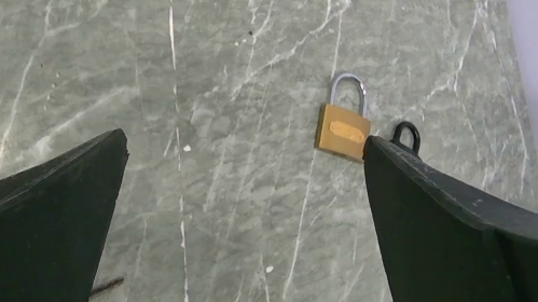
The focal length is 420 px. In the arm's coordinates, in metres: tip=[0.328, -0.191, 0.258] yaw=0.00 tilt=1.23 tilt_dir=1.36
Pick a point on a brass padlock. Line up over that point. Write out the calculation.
Brass padlock: pixel (342, 128)
Spot straight below the gripper: (104, 185)
Gap right in the image ≈ 0.241 m
Gap up in the image ≈ 0.072 m
Image right, in the arm's axes = (cos(yaw), sin(yaw)) = (cos(0.00), sin(0.00)) = (1.000, 0.000)
Image up, in the arm's axes = (-sin(yaw), cos(yaw)) = (0.000, 1.000)
Move = gap right × image right + gap up × image up = 0.241 × (1.000, 0.000) + 0.072 × (0.000, 1.000) = (0.241, 0.072) m
Goal = tip + move = (0.328, -0.191) + (0.241, 0.072) = (0.569, -0.119) m
Length of the move = √(0.241² + 0.072²) = 0.252 m
Lined up before the move (within 0.02 m)? 0.252 ≥ 0.02, so no
